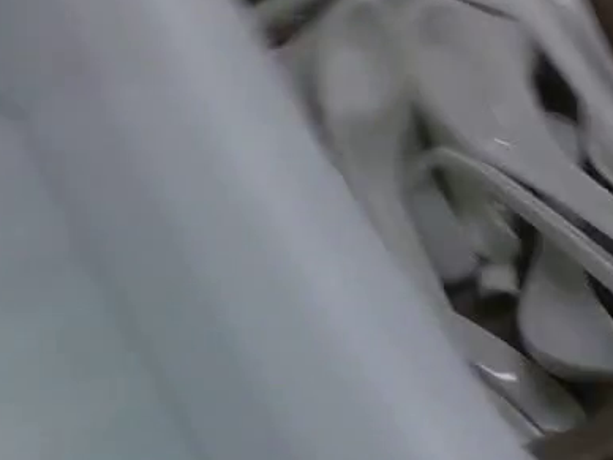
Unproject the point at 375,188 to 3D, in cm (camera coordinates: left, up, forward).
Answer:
(-2.4, 1.4, 50.3)

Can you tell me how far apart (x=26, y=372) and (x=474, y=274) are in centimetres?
16.0

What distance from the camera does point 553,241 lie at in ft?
1.674

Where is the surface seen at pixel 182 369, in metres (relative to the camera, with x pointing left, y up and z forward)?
(0.041, -0.046, 0.468)

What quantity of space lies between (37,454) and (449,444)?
191 millimetres

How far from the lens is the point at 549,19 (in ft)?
1.793

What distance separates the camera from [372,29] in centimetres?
54.1

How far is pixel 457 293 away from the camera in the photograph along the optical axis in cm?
50.9

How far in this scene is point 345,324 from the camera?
34.3 cm

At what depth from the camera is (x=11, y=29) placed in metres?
0.524

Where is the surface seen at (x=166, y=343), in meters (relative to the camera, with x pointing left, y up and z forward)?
(0.047, -0.038, 0.479)

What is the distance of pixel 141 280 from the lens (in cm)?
48.3

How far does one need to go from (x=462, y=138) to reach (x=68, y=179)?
14.3 cm

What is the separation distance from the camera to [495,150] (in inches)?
20.36

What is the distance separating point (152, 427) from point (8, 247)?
0.298 feet

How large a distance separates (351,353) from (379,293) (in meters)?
0.016

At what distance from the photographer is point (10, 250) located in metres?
0.515
